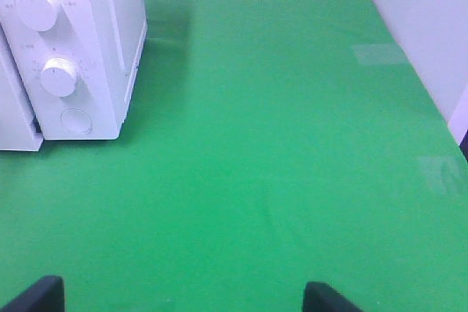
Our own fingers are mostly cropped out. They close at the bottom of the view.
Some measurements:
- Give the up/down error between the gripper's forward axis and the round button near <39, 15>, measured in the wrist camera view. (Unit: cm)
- up 8.1cm
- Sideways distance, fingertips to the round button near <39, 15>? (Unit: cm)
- left 12.8cm
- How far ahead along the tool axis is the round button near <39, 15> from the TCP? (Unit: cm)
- 33.7cm
